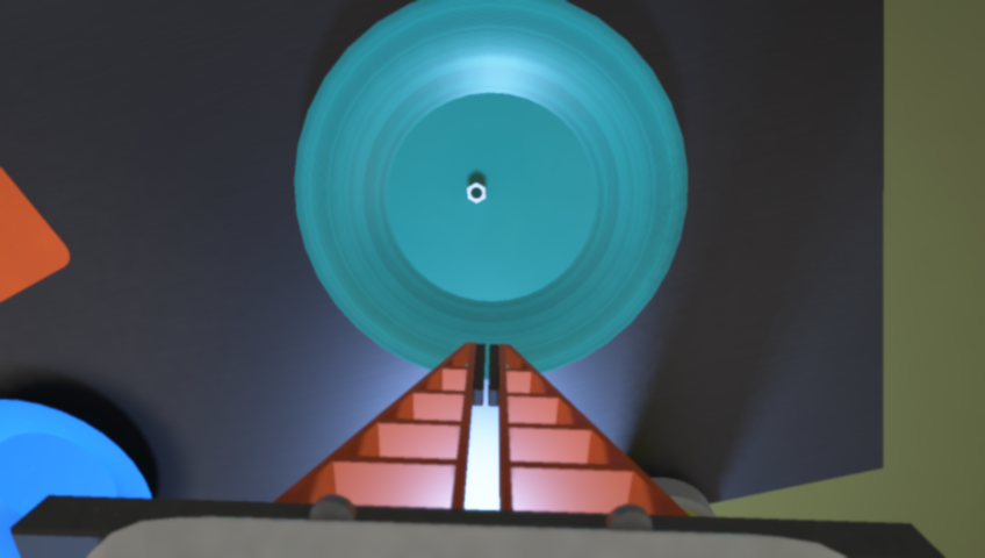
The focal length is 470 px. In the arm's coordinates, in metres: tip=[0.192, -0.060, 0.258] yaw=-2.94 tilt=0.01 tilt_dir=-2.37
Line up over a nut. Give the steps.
Nut: pixel (480, 198)
Going straight down, the gripper lands at: (490, 214)
Gap right in the image ≈ -0.006 m
Gap up in the image ≈ 0.010 m
Image right, in the arm's axes = (cos(yaw), sin(yaw)) = (cos(-2.94), sin(-2.94)) = (-0.980, -0.200)
Image up, in the arm's axes = (-sin(yaw), cos(yaw)) = (0.200, -0.980)
Move = gap right · image right + gap up · image up = -0.006 · (-0.980, -0.200) + 0.010 · (0.200, -0.980) = (0.008, -0.009) m
Target = tip + move = (0.192, -0.060) + (0.008, -0.009) = (0.200, -0.069) m
Length of the move = √(0.008² + (-0.009)²) = 0.012 m
Lined up before moving (within 0.02 m)? 0.012 < 0.02, so yes
